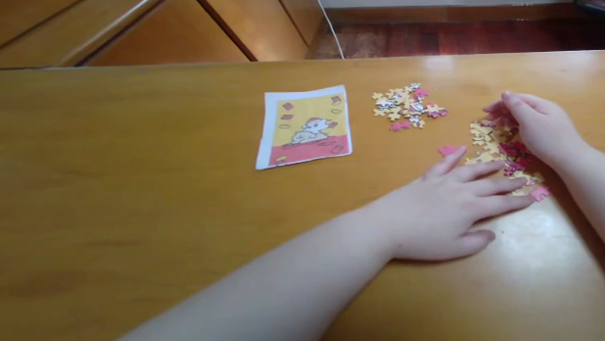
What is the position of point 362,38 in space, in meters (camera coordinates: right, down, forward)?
(0.246, -0.949, 1.618)

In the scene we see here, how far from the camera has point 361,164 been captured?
386 mm

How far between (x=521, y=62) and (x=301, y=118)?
1.149 feet

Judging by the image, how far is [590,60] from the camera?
32.0 centimetres

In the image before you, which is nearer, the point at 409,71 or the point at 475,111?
the point at 475,111

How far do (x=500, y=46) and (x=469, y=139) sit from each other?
1414mm

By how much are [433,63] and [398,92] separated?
0.348 feet

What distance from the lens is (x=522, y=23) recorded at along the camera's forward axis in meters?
1.285

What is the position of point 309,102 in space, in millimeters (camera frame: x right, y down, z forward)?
(0, -121, 460)

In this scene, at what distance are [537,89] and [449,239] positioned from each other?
293 millimetres

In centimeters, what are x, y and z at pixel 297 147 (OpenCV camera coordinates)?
(-0.9, -3.6, 42.7)

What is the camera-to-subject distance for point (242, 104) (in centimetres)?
50.6

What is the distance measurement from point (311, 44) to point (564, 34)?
139.5 centimetres

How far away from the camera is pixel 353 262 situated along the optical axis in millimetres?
277

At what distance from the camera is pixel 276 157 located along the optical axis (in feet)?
1.409

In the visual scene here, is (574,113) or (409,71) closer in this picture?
(574,113)

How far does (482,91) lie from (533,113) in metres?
0.135

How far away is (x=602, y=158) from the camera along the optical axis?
0.219 m

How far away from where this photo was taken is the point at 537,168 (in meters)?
0.298

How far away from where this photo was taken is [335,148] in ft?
1.341
